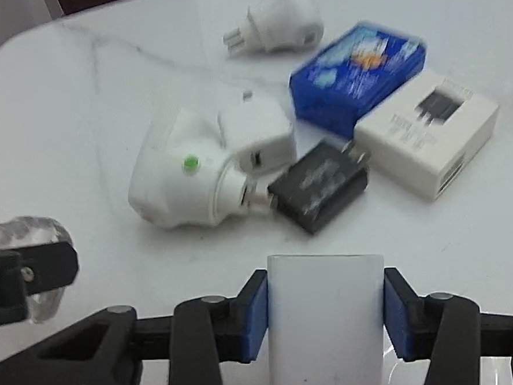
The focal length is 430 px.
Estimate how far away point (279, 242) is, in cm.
23.0
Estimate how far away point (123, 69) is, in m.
0.360
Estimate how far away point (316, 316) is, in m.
0.123
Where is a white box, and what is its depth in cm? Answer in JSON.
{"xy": [427, 130], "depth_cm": 24.0}
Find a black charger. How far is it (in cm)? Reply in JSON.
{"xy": [320, 185], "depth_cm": 22.8}
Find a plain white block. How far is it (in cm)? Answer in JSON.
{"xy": [326, 326], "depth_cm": 12.2}
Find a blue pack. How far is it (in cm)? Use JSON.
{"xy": [358, 72], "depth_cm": 27.0}
